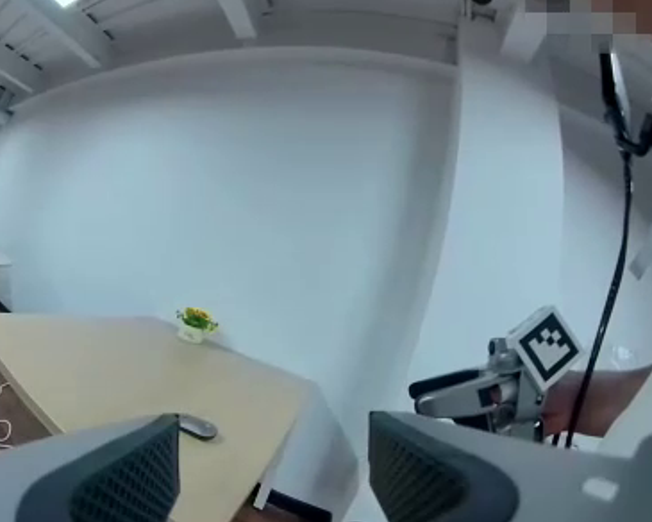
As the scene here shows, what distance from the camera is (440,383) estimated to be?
0.332 m

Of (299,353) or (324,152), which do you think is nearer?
(299,353)

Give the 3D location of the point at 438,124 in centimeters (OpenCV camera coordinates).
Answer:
(64.7, -77.0, 144.6)

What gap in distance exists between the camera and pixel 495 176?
1.169m

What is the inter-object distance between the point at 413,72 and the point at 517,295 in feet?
4.621

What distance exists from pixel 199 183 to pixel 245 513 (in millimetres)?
1901

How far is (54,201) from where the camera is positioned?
1748mm

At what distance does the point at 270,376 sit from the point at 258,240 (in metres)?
0.715

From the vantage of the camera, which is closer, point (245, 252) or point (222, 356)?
point (222, 356)

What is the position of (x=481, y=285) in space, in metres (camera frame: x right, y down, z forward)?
(0.655, 0.090, 1.087)

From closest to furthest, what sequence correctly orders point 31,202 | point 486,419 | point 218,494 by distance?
point 486,419 < point 218,494 < point 31,202

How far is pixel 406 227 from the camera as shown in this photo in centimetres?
135.4

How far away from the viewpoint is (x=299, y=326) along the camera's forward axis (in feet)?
4.301

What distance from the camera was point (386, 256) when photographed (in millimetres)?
1337

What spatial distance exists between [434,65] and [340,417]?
83.78 inches

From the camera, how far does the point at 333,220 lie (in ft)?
4.590

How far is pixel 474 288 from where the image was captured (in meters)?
1.089

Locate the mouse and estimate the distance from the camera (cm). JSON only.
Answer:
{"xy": [195, 428], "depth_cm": 47.7}
